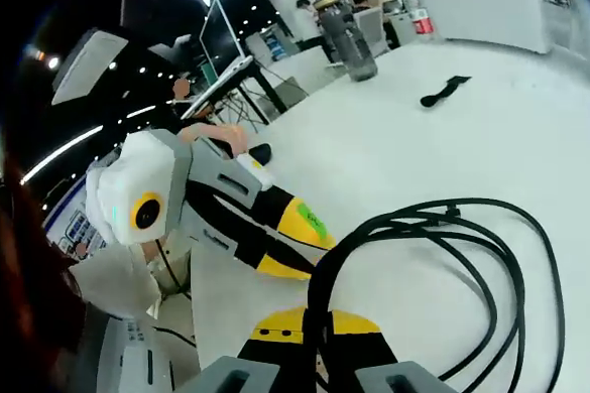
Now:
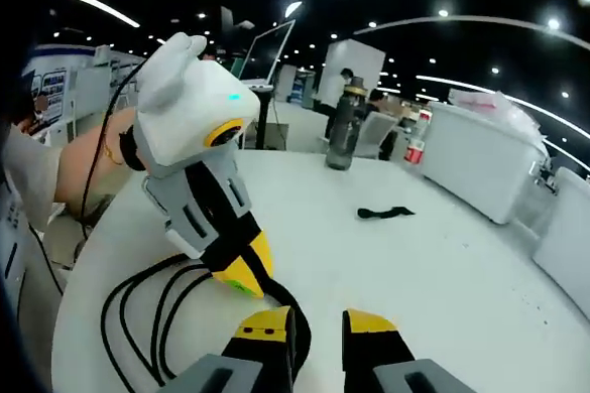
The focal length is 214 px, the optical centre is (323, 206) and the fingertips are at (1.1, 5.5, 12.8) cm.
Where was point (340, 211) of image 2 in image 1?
[403, 111]
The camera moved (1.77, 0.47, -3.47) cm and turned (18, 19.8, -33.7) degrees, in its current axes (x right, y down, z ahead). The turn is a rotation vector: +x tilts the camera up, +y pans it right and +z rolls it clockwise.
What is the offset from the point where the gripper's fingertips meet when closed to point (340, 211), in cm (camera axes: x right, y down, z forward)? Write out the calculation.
In image 1: (403, 111)
Lens distortion: too large to triangulate
Depth by eye ≈ 35.2 cm
Right of the camera = (x − centre x) × depth ÷ focal length = (340 − 323) × 35.2 ÷ 214 = 2.8 cm
Down from the camera = (y − centre y) × depth ÷ focal length = (211 − 206) × 35.2 ÷ 214 = 0.8 cm
Offset = (right, down, depth) − fingertips = (2.8, 0.8, 35.2) − (1.1, 5.5, 12.8) = (1.7, -4.7, 22.4) cm
Between the fingers? no
